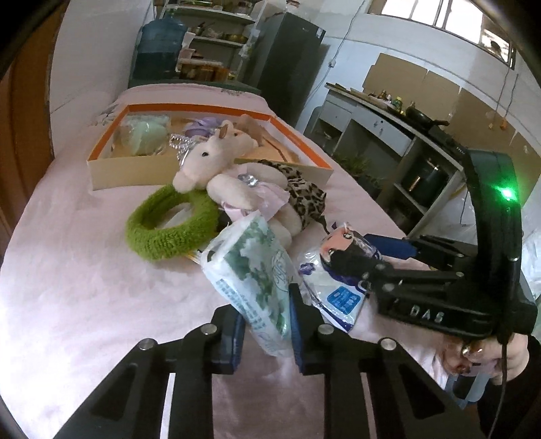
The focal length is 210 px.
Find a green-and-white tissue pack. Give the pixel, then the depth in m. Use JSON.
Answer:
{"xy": [252, 270], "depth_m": 0.088}

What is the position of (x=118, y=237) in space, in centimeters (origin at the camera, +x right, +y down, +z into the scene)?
(-11.4, 0.1, 12.9)

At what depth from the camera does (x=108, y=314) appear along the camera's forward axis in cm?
9.1

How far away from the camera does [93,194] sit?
0.145m

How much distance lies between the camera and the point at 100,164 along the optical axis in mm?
135

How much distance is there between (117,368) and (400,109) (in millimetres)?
2001

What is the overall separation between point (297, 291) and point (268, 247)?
0.029 m

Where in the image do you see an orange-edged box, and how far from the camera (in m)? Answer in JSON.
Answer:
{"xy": [135, 173], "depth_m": 0.161}

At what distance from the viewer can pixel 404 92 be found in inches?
45.91

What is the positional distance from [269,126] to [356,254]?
0.352 m

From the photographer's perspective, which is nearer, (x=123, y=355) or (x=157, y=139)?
(x=123, y=355)

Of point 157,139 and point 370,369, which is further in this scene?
point 157,139

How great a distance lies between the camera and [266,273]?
97mm

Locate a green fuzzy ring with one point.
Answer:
(168, 226)

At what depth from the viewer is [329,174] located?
27.2cm

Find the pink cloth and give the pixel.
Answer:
(84,287)

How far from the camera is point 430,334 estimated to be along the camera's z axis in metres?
0.158

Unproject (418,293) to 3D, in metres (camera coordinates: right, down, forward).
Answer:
(0.088, 0.034, 0.095)

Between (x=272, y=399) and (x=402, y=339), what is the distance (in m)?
0.134

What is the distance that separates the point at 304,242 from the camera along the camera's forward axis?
0.194 metres

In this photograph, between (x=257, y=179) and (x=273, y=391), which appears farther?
(x=257, y=179)
